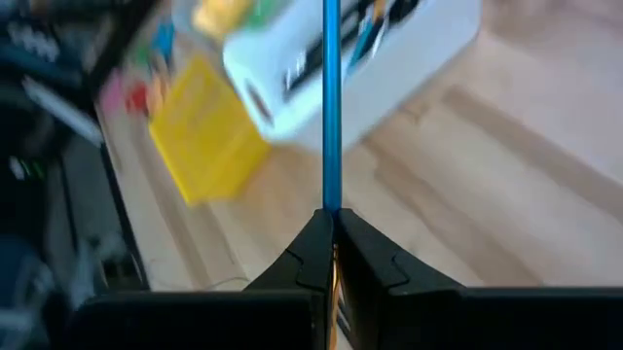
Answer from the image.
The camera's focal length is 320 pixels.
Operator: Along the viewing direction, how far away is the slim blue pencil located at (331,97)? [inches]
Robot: 4.3 in
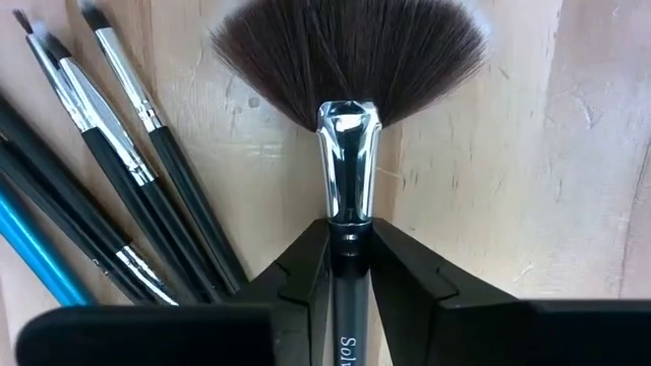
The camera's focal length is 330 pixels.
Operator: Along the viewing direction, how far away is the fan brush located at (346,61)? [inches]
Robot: 3.7 in
